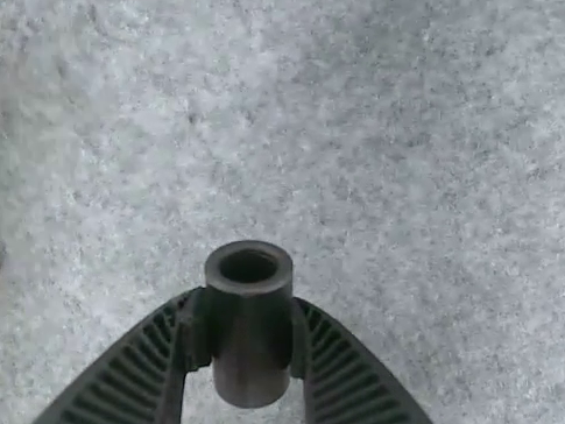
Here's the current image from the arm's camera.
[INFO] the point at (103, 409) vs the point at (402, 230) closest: the point at (103, 409)
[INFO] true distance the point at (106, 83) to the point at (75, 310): 117 millimetres
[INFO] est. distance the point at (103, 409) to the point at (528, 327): 228 millimetres
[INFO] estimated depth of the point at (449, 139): 256 millimetres
